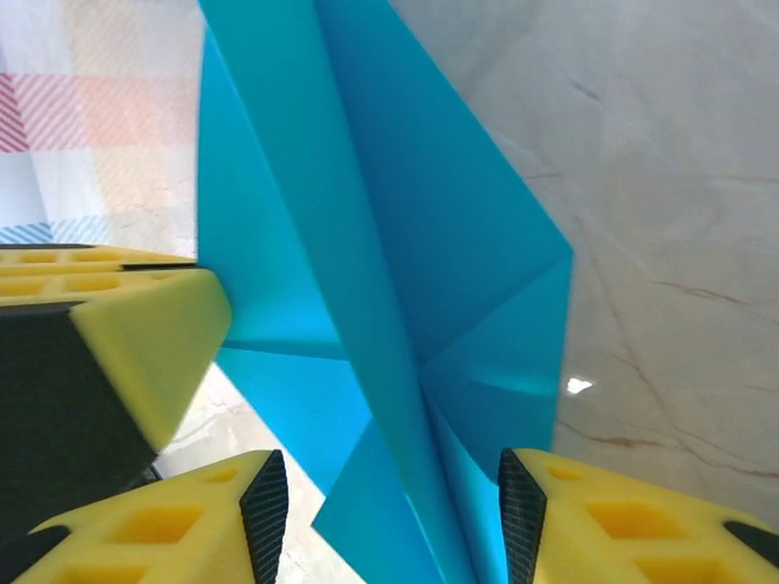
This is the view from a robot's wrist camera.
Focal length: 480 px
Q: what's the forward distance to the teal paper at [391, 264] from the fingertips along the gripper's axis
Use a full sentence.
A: Moving straight along its axis, the tool tip reaches the level of the teal paper at [391, 264] after 3.8cm.
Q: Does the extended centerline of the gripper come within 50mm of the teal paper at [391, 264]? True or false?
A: True.
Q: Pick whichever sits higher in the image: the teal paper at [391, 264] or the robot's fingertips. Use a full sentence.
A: The teal paper at [391, 264] is higher in the image.
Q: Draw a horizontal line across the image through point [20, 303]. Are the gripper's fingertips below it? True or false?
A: True.
